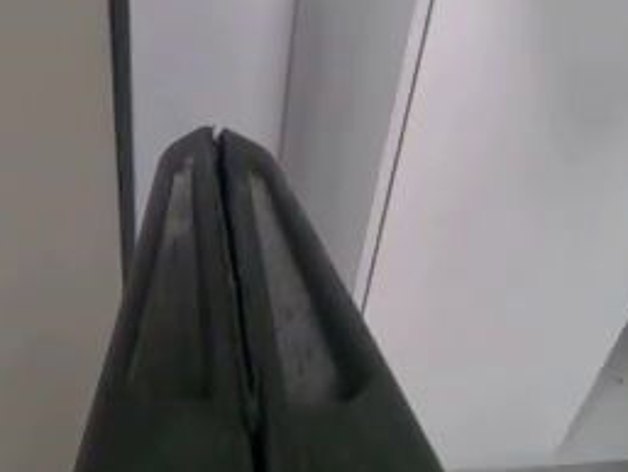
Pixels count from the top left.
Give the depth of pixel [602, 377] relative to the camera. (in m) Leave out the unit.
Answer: 0.950
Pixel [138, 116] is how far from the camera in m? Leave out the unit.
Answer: 0.782
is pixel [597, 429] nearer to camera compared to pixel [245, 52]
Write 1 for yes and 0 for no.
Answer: 0
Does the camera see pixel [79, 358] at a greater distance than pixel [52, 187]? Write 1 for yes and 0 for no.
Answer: 1
